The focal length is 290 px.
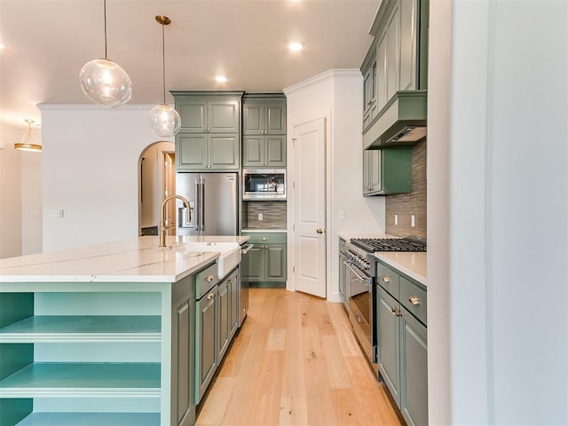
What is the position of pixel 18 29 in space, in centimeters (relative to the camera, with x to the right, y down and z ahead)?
(-267, -184, 296)

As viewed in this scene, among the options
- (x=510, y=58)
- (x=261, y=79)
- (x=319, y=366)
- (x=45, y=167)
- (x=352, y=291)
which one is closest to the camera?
(x=510, y=58)

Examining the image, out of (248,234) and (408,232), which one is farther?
(248,234)

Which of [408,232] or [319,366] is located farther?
[408,232]

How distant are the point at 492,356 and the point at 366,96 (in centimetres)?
344

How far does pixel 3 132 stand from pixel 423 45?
8.09 meters

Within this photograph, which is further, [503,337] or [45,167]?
[45,167]

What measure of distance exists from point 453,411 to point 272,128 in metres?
4.29

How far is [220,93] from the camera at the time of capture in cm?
448

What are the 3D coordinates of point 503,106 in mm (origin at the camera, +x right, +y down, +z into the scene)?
(547, -264, 731)

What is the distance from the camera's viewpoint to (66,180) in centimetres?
505

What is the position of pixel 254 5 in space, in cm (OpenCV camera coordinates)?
(-26, -182, 257)

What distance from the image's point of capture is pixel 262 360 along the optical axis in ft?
7.61

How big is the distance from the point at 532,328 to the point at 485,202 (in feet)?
1.11

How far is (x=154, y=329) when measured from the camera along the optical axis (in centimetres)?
136

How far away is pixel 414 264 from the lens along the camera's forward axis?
1.54 metres

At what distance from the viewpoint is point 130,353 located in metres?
1.53

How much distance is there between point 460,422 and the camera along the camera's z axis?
75cm

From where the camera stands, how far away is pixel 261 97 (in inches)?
181

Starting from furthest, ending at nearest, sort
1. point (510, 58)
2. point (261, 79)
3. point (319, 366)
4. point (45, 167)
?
point (45, 167) → point (261, 79) → point (319, 366) → point (510, 58)

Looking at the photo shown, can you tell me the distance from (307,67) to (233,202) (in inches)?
83.6

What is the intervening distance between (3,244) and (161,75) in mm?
5484

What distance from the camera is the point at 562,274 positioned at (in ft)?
2.41
